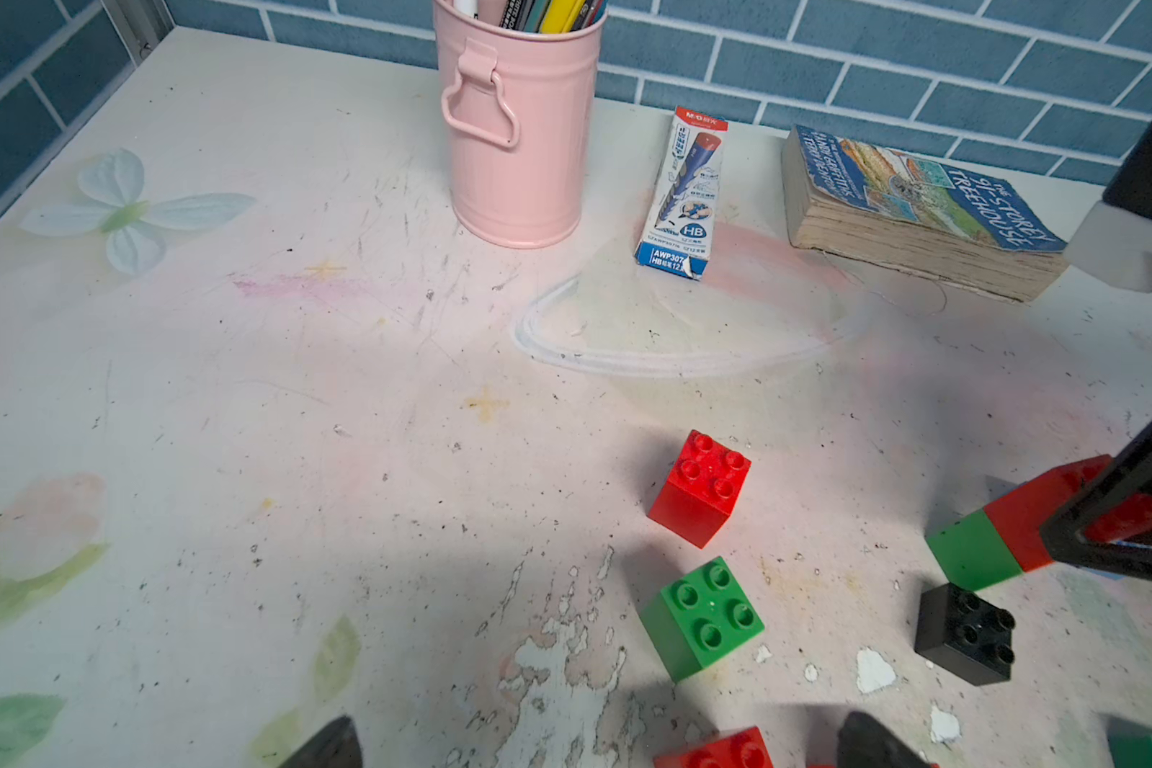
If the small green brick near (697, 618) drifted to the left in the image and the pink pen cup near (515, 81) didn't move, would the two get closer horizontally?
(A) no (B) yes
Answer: (B) yes
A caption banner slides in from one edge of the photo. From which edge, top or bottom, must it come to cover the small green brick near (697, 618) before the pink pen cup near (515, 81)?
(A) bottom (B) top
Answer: (A) bottom
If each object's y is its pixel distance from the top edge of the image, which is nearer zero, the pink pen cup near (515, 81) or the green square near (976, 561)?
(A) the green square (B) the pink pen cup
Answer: (B) the pink pen cup
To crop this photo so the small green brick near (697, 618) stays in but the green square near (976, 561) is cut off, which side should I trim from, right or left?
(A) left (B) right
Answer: (B) right
